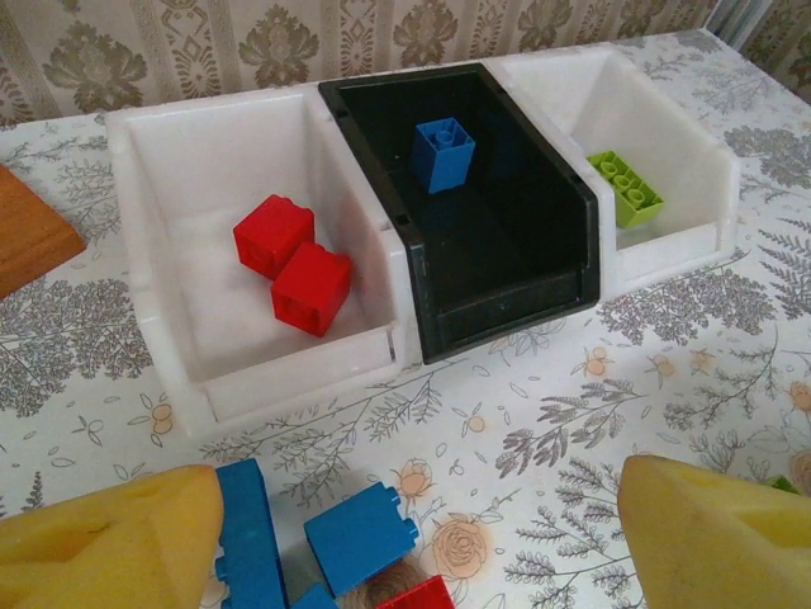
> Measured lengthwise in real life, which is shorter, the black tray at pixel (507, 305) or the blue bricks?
The blue bricks
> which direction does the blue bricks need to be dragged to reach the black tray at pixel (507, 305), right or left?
Right
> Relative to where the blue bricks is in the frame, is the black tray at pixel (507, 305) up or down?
Up
